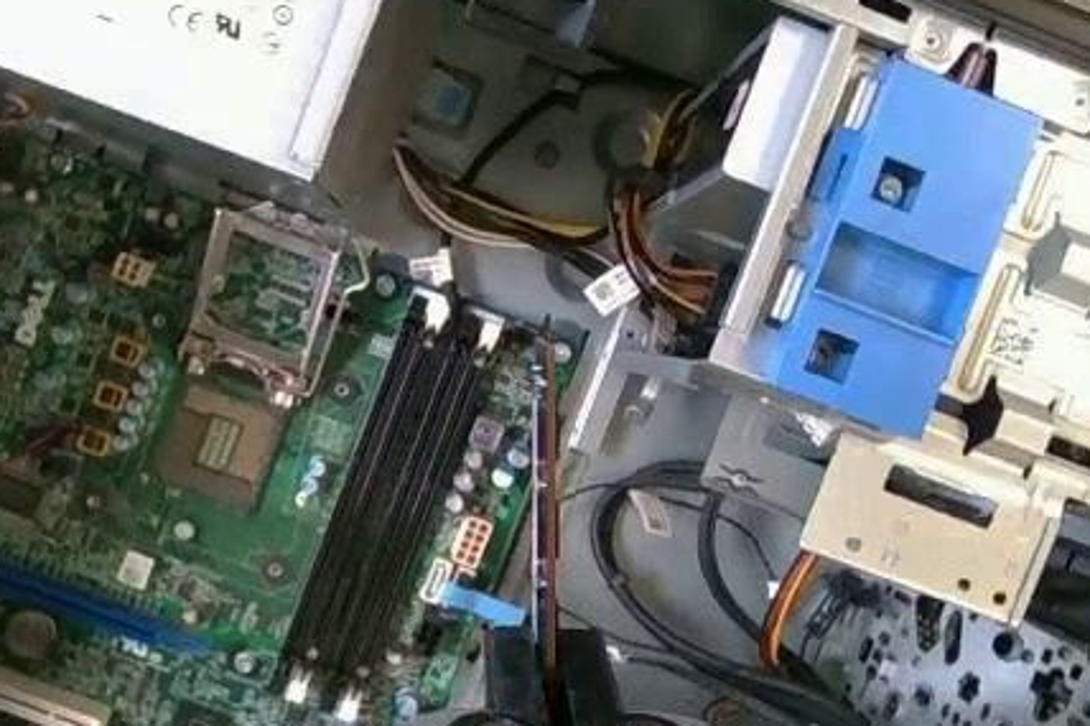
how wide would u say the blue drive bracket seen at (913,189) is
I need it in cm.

about 4.4 cm

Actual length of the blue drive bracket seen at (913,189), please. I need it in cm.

about 8.1 cm

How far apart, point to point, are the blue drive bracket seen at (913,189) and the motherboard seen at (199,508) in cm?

about 27.7 cm

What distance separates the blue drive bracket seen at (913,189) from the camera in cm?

about 23.7 cm

